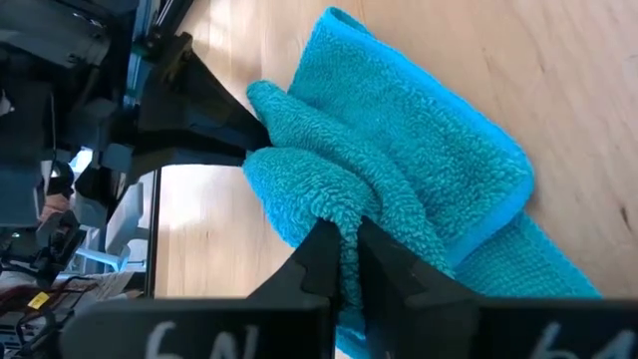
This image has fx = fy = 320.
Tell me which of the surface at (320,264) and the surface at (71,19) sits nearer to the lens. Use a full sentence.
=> Of the surface at (71,19) and the surface at (320,264), the one nearer the lens is the surface at (320,264).
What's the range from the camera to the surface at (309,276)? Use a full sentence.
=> The camera is separated from the surface at (309,276) by 6.5cm.
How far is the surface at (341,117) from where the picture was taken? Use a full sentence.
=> The range from the camera to the surface at (341,117) is 14.8cm.
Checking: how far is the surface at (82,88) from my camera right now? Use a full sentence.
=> In camera coordinates, the surface at (82,88) has a depth of 15.4cm.
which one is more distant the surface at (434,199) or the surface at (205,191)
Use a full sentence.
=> Given the surface at (434,199) and the surface at (205,191), the farther one from the lens is the surface at (205,191).
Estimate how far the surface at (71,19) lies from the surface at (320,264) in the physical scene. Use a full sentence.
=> Measured in 3D, the distance from the surface at (320,264) to the surface at (71,19) is 16.2cm.
